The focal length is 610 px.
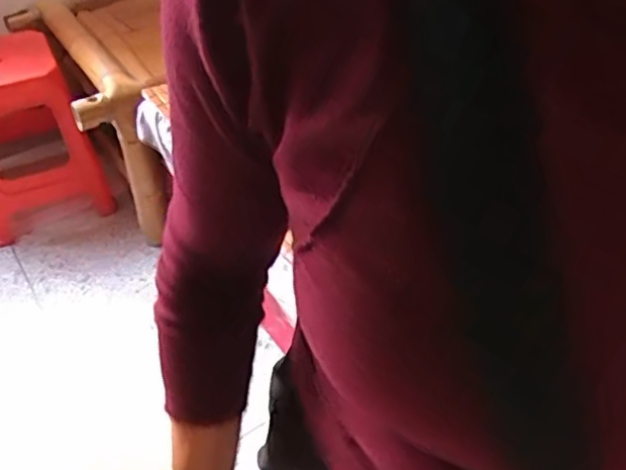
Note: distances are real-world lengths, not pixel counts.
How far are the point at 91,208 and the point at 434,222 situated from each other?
165.2 centimetres

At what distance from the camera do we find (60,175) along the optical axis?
165.8 centimetres

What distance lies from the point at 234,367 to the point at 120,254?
1.235 metres

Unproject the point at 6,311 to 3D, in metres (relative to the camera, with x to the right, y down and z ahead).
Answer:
(-0.773, 0.193, 1.494)

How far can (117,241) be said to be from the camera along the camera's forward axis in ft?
5.408

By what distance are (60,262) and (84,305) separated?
0.494 ft

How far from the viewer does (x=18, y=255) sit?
161.1 cm

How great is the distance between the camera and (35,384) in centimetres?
141.7

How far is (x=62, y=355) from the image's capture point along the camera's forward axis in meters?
1.470

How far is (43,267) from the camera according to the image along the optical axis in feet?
5.176

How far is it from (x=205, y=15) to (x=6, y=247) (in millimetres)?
1613

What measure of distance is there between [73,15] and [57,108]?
256mm

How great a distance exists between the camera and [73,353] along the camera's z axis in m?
1.477

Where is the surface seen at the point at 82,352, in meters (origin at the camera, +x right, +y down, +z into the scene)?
(-0.573, 0.291, 1.482)

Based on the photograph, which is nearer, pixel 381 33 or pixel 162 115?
pixel 381 33

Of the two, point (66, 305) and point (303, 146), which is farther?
point (66, 305)

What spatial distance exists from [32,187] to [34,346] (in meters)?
0.437

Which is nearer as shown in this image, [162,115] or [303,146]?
[303,146]

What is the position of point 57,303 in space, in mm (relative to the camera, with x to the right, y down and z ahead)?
(-655, 175, 1524)

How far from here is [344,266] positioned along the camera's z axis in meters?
0.232

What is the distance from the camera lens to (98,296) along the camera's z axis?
1549 mm

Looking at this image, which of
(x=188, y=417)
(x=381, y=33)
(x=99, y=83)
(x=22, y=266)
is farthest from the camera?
(x=22, y=266)

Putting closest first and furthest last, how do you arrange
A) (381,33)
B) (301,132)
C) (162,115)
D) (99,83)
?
(381,33) → (301,132) → (162,115) → (99,83)
